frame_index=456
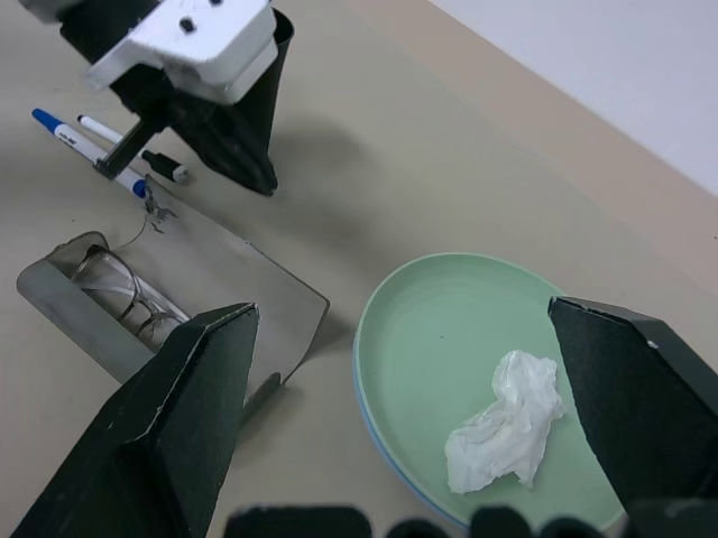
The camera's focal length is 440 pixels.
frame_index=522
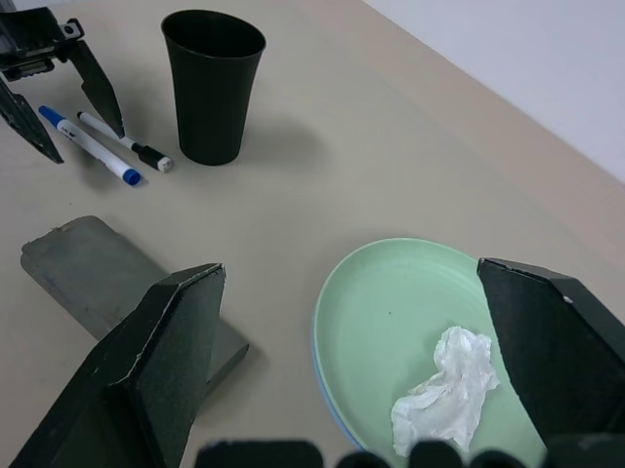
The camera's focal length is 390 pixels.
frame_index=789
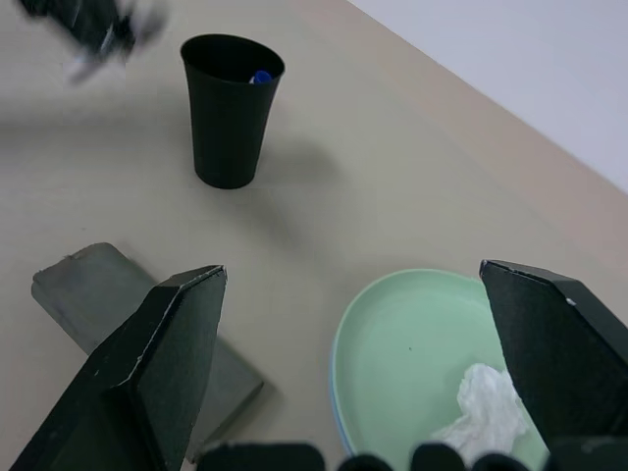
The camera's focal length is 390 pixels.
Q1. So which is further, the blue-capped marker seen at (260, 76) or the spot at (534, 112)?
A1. spot at (534, 112)

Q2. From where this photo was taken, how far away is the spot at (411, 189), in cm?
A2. 43.3

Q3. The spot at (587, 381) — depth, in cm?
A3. 6.6

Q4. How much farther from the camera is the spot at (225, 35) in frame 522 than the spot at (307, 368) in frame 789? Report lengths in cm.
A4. 6.8

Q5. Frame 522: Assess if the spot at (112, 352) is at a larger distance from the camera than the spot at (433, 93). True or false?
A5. False.

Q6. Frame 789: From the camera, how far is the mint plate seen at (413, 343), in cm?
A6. 29.1

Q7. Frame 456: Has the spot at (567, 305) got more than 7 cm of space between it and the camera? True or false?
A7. True.

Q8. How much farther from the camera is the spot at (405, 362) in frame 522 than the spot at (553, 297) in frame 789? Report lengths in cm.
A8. 20.3

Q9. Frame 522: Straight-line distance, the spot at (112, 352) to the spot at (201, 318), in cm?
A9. 2.6

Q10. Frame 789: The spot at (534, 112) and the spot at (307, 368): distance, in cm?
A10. 62.2

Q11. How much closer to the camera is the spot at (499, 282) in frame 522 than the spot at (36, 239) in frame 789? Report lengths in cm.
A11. 19.7

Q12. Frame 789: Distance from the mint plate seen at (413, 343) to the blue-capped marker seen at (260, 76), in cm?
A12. 24.8

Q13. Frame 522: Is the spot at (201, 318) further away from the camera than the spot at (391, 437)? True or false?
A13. False.

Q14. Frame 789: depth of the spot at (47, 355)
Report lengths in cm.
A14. 23.8

